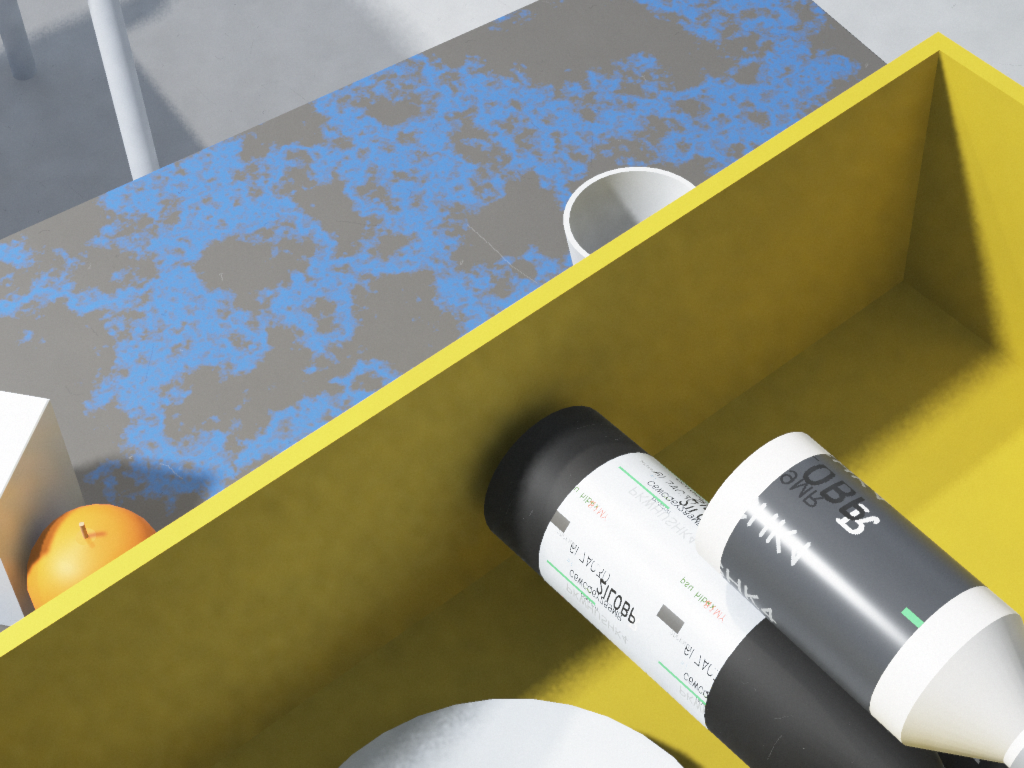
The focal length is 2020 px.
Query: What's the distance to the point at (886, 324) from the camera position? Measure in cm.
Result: 110.5 centimeters
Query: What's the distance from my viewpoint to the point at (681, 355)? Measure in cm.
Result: 101.0 centimeters
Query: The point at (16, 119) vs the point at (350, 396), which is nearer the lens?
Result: the point at (350, 396)
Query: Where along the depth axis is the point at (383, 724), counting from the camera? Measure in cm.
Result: 95.7 centimeters
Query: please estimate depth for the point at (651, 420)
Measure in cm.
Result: 102.9 centimeters
